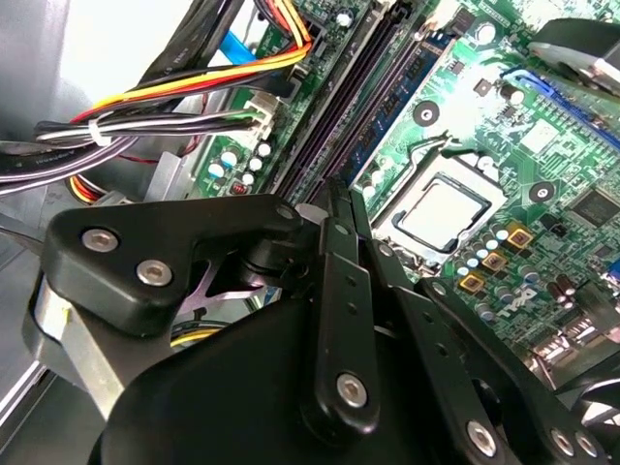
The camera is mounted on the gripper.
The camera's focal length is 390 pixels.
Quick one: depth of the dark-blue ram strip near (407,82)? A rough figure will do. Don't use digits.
Seventeen centimetres

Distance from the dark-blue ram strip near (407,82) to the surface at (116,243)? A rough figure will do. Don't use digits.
Fourteen centimetres

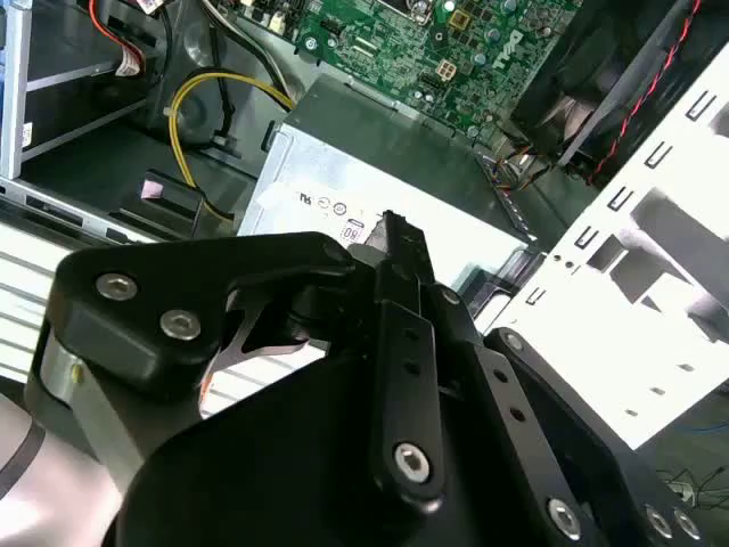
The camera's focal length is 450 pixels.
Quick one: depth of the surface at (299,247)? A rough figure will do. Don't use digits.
Eleven centimetres

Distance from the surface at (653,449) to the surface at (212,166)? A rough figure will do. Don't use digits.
Two hundred ten centimetres

